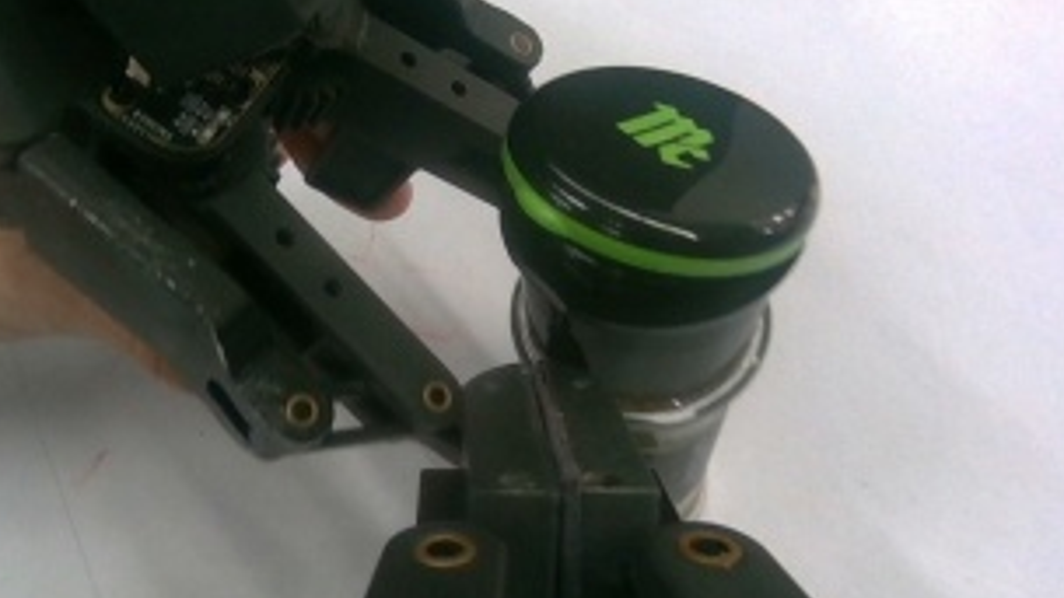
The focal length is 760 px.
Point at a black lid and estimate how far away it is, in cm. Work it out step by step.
Position in the image: (659, 173)
Endpoints: (505, 158), (803, 233)
Span in the image = √((803 - 505)² + (233 - 158)²) = 307 px
Physical span ≈ 3.8 cm
Distance from the camera = focal length · physical span / span in the image = 760 · 3.8 / 307 = 9.4 cm
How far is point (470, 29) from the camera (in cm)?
13.7
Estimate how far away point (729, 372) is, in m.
0.115
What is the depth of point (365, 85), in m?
0.133
